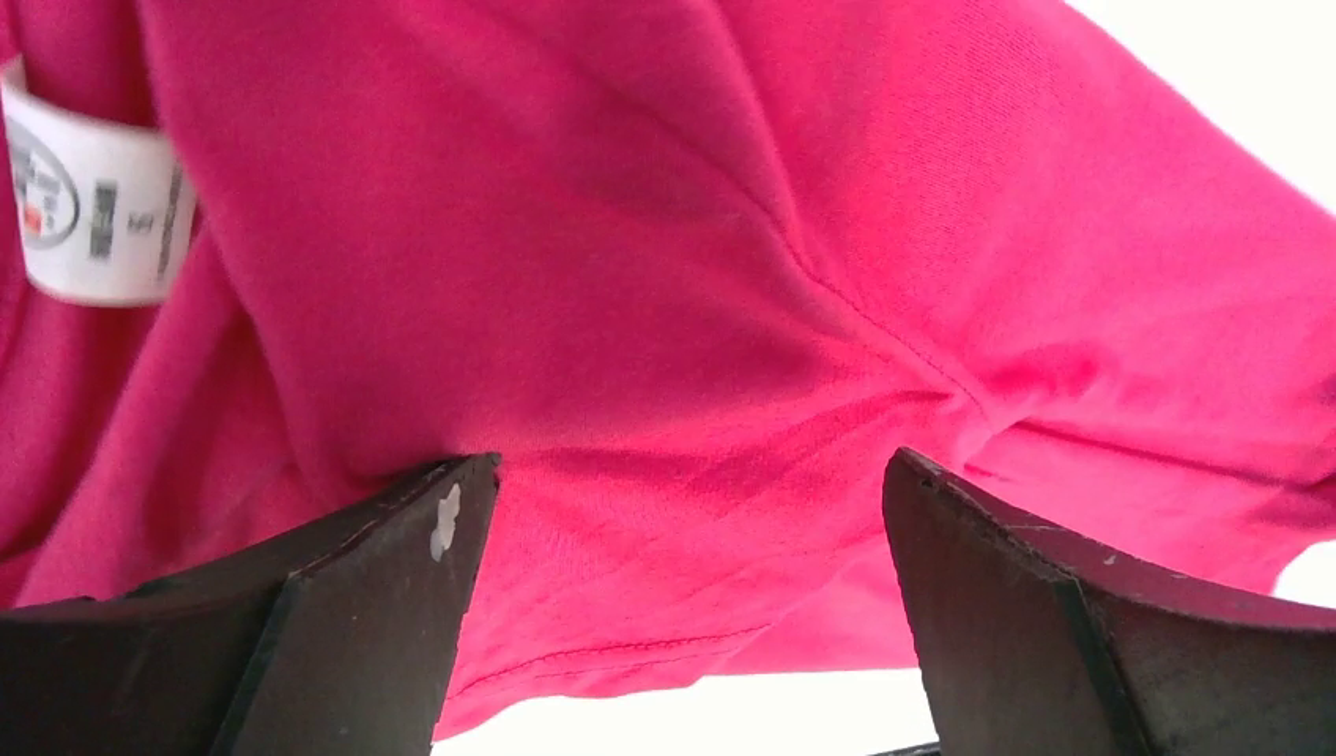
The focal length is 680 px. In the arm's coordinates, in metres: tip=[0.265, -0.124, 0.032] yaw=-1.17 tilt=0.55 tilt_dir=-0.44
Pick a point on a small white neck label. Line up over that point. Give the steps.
Small white neck label: at (93, 197)
Going straight down, the gripper lands at: (660, 440)
Gap right in the image ≈ -0.090 m
Gap up in the image ≈ 0.063 m
Image right, in the arm's axes = (cos(yaw), sin(yaw)) = (cos(-1.17), sin(-1.17)) = (0.390, -0.921)
Image up, in the arm's axes = (-sin(yaw), cos(yaw)) = (0.921, 0.390)
Move = gap right · image right + gap up · image up = -0.090 · (0.390, -0.921) + 0.063 · (0.921, 0.390) = (0.023, 0.107) m
Goal = tip + move = (0.265, -0.124) + (0.023, 0.107) = (0.288, -0.017) m
Distance to move = √(0.023² + 0.107²) = 0.109 m
Lined up to begin with (within 0.02 m)? 0.109 ≥ 0.02, so no
